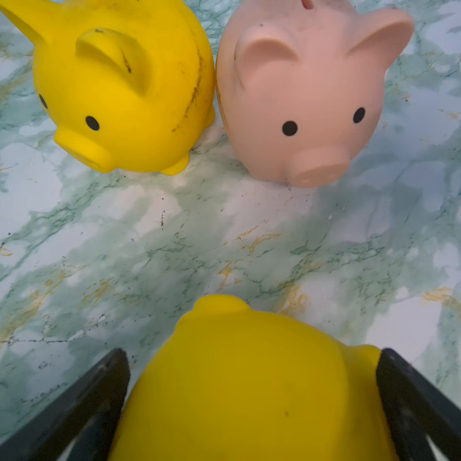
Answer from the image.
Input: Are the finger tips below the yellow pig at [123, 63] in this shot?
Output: Yes.
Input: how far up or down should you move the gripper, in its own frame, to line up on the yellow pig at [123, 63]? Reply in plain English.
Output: The gripper's vertical error to the yellow pig at [123, 63], expressed in its own frame, is 0.094 m up.
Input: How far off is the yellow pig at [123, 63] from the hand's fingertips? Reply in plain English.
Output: Distance from the fingertips to the yellow pig at [123, 63]: 0.131 m.
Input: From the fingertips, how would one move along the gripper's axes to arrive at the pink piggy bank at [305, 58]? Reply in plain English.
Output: The arm brings its fingertips to the pink piggy bank by translating the gripper 0.026 m right, 0.095 m up and 0.070 m forward.
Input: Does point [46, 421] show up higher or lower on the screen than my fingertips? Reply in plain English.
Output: In the image, point [46, 421] appears lower than the fingertips.
